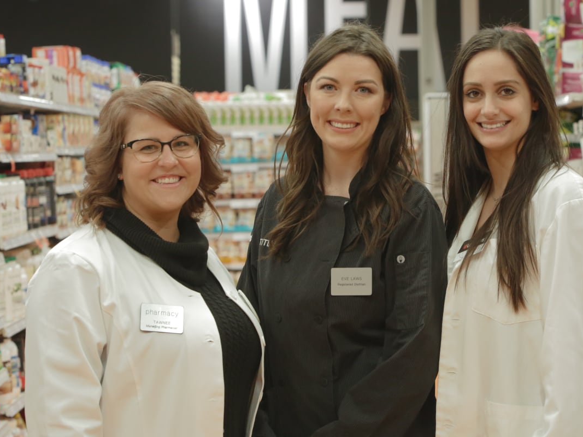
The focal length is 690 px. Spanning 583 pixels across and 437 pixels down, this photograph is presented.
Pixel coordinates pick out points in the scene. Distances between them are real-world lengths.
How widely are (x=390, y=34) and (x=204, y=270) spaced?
839 centimetres

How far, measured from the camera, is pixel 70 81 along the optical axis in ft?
18.7

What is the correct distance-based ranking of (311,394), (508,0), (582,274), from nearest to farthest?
1. (582,274)
2. (311,394)
3. (508,0)

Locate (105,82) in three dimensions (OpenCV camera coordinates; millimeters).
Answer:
(-1755, -1283, 6595)

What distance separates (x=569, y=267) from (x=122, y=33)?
9200 mm

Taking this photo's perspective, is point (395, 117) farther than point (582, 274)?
Yes

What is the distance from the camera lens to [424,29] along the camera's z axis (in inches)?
364

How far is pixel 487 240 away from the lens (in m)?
2.03

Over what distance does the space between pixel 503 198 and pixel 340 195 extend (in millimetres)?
511

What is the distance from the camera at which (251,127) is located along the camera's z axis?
7.53 meters

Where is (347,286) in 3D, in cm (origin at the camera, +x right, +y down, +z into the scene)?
(16, 20, 203)

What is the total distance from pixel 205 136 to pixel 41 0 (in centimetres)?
892

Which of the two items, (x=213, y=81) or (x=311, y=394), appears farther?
(x=213, y=81)

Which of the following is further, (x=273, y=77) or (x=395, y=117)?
(x=273, y=77)

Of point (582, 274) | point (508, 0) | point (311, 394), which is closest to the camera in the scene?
point (582, 274)

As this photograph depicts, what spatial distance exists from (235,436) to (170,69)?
28.3 feet

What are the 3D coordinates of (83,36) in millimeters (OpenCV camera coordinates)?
(-2961, -2585, 9937)

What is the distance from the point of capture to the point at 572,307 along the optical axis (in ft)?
5.80

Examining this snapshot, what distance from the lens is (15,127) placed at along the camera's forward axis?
4.64 metres

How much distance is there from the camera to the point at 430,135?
7113 millimetres

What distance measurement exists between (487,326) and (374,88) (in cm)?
78

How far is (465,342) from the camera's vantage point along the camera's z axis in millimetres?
2052

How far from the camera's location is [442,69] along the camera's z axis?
31.0ft
